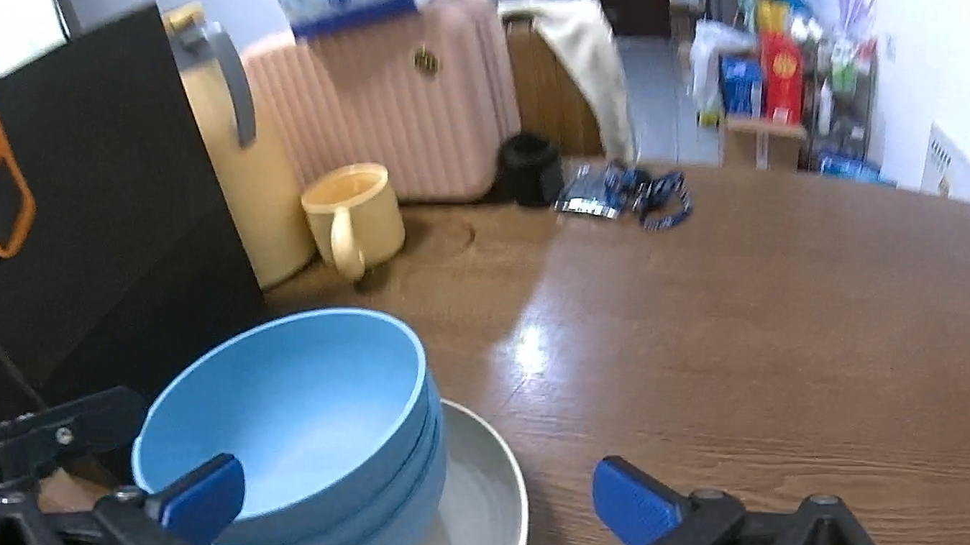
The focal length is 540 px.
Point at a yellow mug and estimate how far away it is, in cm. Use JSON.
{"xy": [354, 226], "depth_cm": 52.5}
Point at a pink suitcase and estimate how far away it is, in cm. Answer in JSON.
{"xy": [390, 111], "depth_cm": 54.8}
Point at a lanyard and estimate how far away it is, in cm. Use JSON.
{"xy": [649, 197], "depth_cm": 51.3}
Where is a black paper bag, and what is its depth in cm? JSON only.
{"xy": [60, 218], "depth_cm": 31.2}
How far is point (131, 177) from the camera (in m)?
0.368
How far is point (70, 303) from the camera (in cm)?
33.0
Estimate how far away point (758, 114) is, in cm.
150.9
